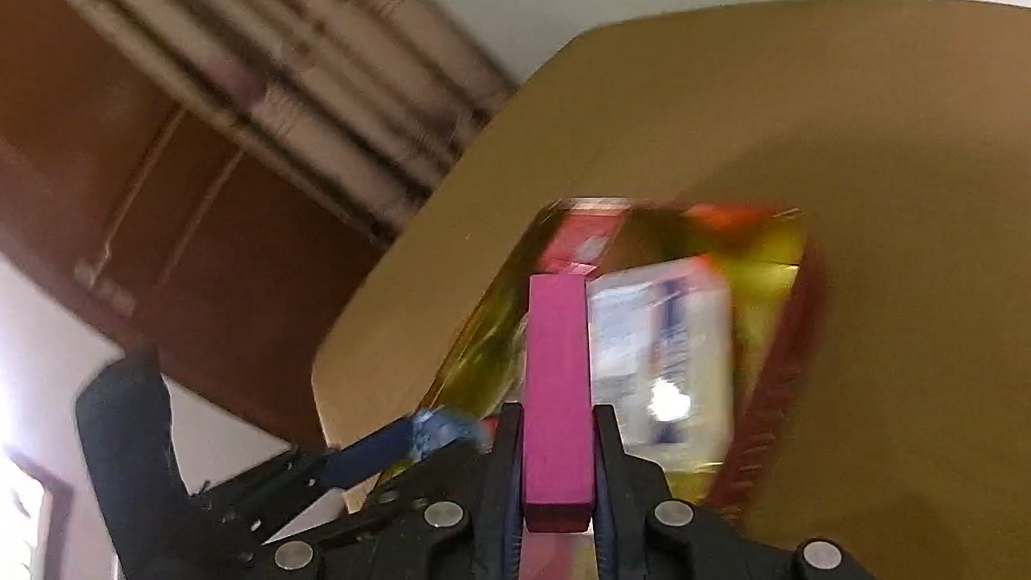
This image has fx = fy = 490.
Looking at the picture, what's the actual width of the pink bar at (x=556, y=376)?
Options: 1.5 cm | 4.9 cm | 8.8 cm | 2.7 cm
1.5 cm
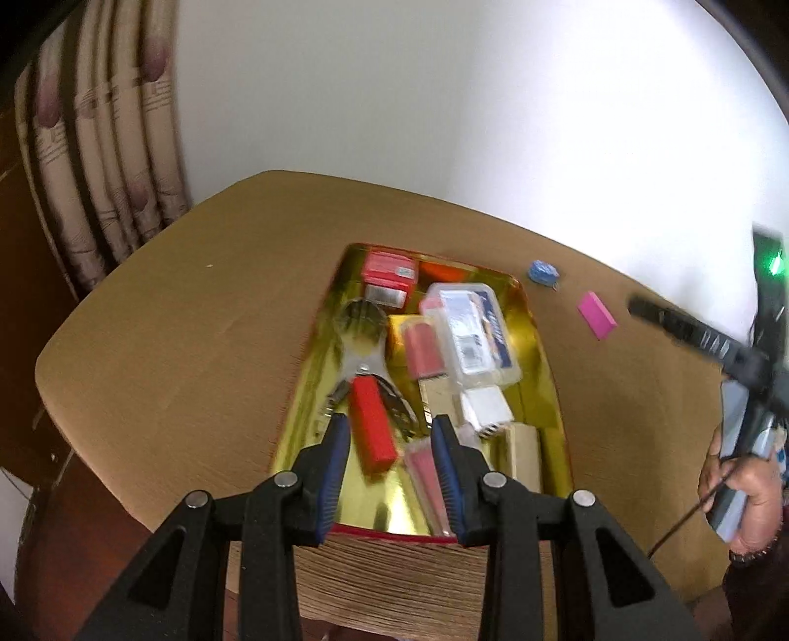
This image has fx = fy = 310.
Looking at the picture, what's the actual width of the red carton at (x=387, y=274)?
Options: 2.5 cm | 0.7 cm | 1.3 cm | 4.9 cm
4.9 cm
